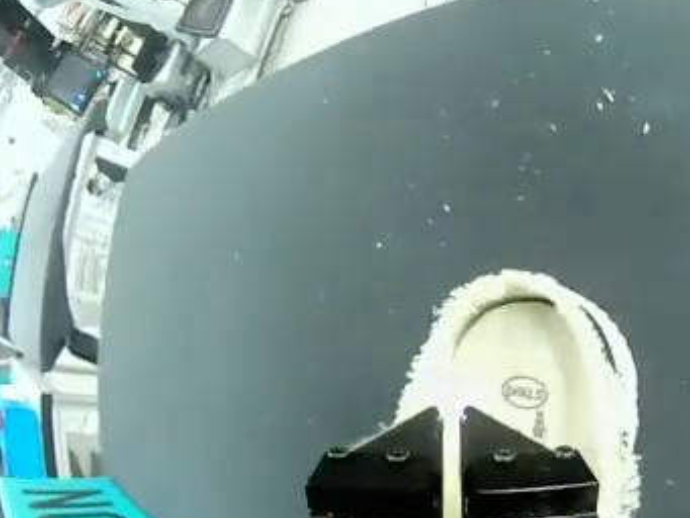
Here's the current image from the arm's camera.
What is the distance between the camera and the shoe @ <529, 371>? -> 0.123 m
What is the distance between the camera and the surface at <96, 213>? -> 2.555 m
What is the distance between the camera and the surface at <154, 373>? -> 0.356 m
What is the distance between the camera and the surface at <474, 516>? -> 0.072 m
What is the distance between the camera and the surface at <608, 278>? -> 0.145 m
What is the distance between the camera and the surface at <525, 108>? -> 0.184 m
